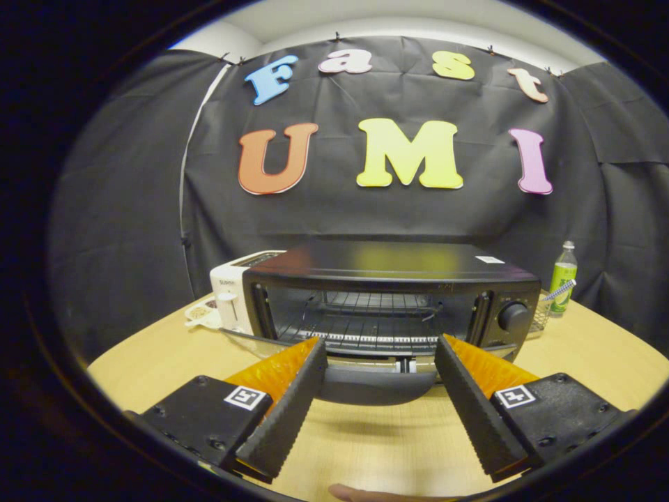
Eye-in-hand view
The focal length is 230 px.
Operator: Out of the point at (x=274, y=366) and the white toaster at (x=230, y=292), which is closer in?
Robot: Closer: the point at (x=274, y=366)
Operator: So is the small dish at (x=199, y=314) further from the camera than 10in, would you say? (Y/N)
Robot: Y
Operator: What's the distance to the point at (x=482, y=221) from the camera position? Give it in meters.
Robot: Looks like 0.62m.
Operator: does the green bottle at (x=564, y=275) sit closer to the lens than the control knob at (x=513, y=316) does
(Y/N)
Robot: N
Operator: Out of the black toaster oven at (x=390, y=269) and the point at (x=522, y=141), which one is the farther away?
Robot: Farther: the point at (x=522, y=141)
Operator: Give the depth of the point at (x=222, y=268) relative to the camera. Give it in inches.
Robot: 15in or so.
